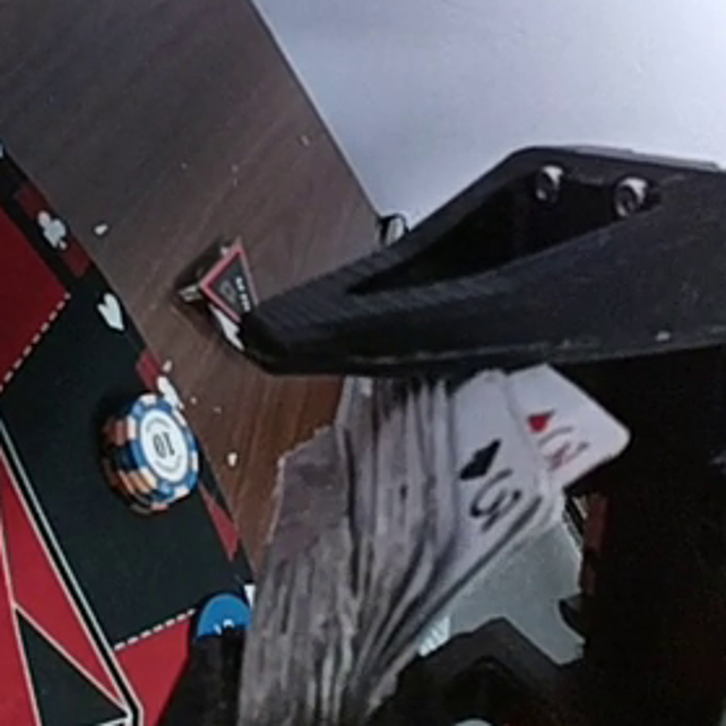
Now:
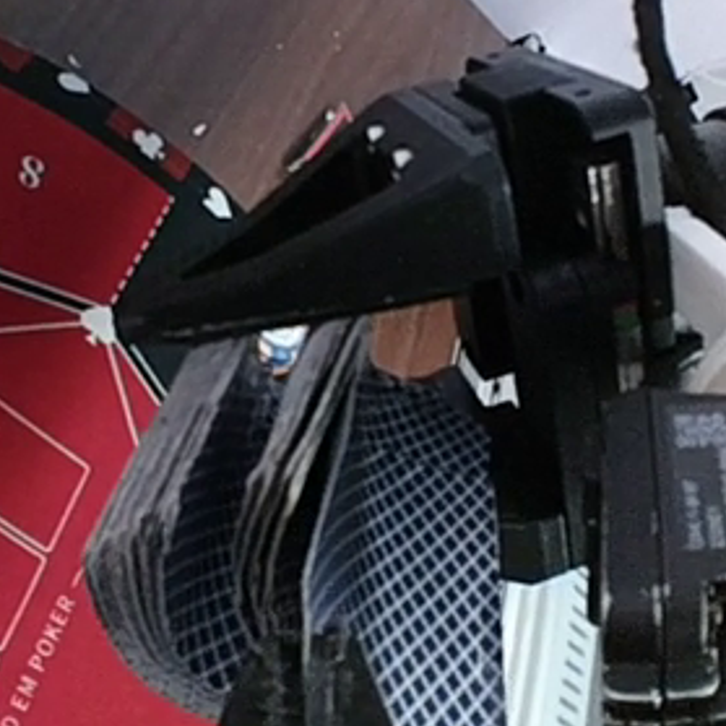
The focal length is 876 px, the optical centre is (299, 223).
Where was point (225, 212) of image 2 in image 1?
[117, 322]
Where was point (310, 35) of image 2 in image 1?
[211, 162]
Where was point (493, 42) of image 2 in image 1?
[366, 215]
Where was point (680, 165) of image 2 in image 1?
moved
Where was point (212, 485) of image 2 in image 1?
moved
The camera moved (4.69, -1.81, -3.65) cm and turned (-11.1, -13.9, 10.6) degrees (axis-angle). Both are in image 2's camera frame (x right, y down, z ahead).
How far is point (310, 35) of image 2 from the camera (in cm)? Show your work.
Match in image 1: (211, 162)
Lens distortion: small
Without the rotation = (211, 162) rotated by (11.1, 13.9, -10.6) degrees = (398, -15)
Parallax in x = 398 - 310 = 88 px
Pixels from centre = 398 - 299 = 99 px
Depth = (focal length · move right - pixels from centre · move ahead) / parallax = (876 · 4.69 - 99 · (-3.65)) / 88 = (4108.44 - (-361.35)) / 88 = 4469.79 / 88 = 50.8 cm
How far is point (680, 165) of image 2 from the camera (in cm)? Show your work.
Match in image 1: it moved, so can't triangulate
Estimated depth ≈ 16.3 cm
